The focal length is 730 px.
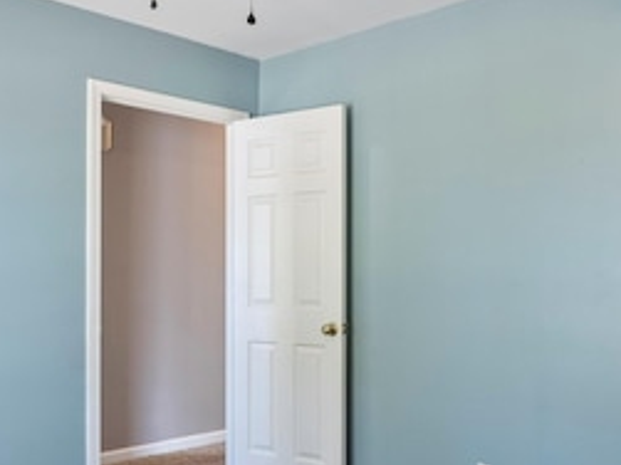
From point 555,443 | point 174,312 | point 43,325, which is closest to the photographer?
point 555,443

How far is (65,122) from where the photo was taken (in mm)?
3661

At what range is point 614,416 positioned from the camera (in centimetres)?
257

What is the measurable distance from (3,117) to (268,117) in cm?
123

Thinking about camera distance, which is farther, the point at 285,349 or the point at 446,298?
the point at 285,349

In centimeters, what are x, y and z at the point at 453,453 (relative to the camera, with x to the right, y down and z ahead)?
(65, 100, 315)

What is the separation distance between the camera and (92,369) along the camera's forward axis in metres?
3.65

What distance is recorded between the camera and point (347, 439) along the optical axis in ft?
11.9

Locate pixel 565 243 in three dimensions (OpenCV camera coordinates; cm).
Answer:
(102, 4, 278)

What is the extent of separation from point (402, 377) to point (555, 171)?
124 centimetres

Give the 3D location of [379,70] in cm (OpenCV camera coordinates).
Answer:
(36, -79, 363)

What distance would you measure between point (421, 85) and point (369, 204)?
631 mm

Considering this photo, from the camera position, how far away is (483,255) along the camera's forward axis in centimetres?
309

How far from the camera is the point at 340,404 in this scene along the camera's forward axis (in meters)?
3.59

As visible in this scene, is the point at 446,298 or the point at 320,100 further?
the point at 320,100

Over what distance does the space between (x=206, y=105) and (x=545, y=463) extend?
2553 millimetres

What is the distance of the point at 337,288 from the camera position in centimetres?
365

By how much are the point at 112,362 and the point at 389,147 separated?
8.31 ft

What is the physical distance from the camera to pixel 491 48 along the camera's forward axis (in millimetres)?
3121

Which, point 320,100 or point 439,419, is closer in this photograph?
point 439,419

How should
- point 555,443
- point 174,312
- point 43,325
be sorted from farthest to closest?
1. point 174,312
2. point 43,325
3. point 555,443

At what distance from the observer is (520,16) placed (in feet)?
9.87

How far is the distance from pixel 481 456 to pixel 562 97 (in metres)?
1.56
